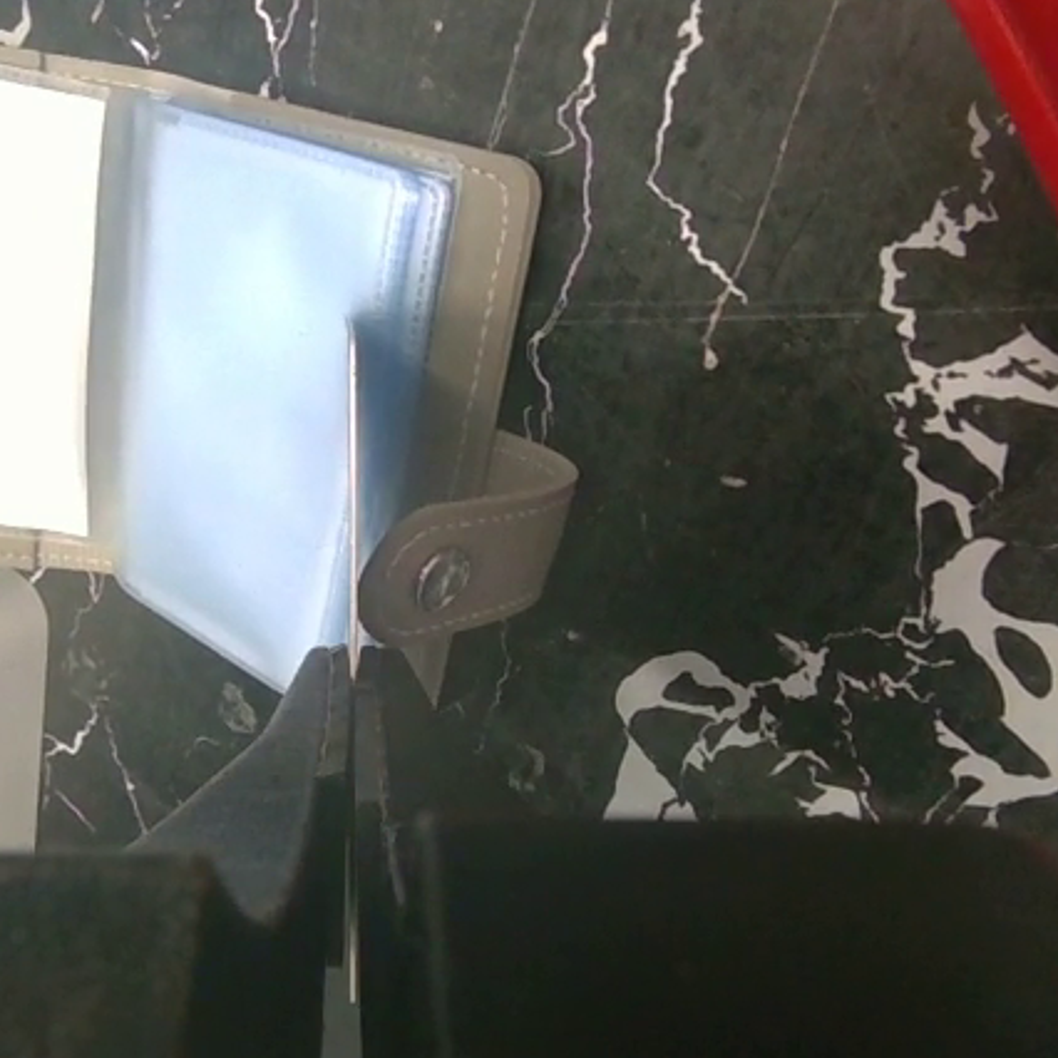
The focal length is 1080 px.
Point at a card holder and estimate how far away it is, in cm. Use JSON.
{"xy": [468, 510], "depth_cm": 15.2}
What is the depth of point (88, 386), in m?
0.216
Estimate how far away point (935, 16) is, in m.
0.122
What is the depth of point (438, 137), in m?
0.164
